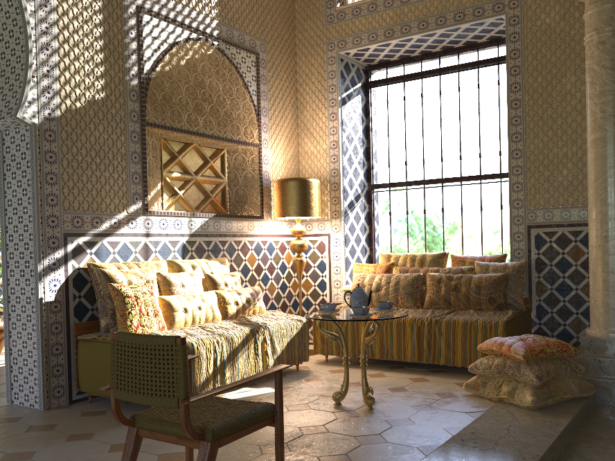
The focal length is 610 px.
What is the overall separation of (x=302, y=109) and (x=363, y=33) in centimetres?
163

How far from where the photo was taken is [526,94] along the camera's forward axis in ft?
28.5

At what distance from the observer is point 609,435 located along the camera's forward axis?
5782mm

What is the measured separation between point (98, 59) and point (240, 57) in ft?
8.90

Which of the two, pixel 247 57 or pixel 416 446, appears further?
pixel 247 57

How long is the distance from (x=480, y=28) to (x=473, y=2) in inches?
17.6

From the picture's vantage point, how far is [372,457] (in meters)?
4.83

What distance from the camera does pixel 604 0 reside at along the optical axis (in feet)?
23.9

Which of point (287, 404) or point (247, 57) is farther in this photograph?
point (247, 57)

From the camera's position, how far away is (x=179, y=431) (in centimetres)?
370

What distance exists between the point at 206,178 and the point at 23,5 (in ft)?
11.2

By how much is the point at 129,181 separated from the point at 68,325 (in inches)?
76.3

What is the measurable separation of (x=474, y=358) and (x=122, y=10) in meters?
6.22

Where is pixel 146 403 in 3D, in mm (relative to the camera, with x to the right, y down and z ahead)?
(-955, 1026, 3617)

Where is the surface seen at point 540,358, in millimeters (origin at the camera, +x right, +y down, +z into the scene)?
(2452, 1351, 6348)

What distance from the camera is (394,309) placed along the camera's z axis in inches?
262

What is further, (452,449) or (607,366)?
(607,366)

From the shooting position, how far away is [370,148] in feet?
36.6

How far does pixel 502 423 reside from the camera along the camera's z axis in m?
5.65

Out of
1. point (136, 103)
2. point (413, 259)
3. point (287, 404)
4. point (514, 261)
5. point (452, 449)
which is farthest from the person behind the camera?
point (413, 259)

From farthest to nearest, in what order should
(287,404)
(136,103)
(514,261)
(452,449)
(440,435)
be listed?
(514,261) > (136,103) > (287,404) > (440,435) > (452,449)

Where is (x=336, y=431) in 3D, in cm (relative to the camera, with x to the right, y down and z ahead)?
(26, 185, 556)

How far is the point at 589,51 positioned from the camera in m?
7.47
